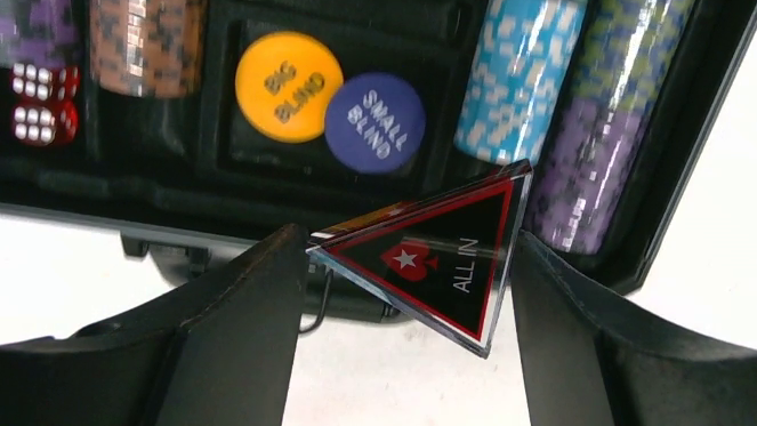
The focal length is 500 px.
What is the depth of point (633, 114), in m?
0.209
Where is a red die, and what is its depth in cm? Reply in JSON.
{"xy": [43, 122], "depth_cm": 20.4}
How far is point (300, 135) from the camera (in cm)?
23.3
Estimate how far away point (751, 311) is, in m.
0.321
